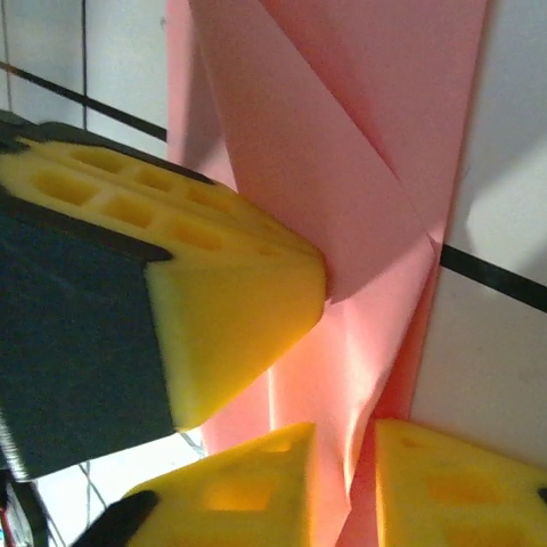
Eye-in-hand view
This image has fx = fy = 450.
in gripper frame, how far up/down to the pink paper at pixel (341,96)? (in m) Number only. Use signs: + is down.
-0.065
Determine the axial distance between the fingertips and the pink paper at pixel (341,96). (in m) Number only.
0.029
